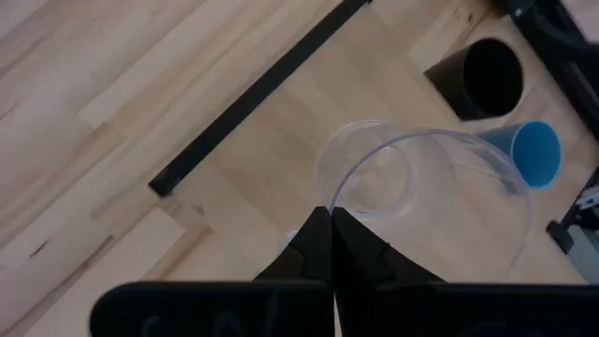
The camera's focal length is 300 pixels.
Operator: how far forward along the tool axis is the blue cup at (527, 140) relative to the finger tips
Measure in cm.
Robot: 27.1 centimeters
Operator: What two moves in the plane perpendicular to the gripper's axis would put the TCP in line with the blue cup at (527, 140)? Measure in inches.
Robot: right: 10.7 inches, down: 1.4 inches
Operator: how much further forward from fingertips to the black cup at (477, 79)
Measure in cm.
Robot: 25.5 centimeters
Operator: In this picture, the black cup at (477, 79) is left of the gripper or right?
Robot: right
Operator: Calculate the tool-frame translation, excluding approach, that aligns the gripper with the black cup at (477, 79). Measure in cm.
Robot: right: 18.5 centimeters, up: 3.8 centimeters
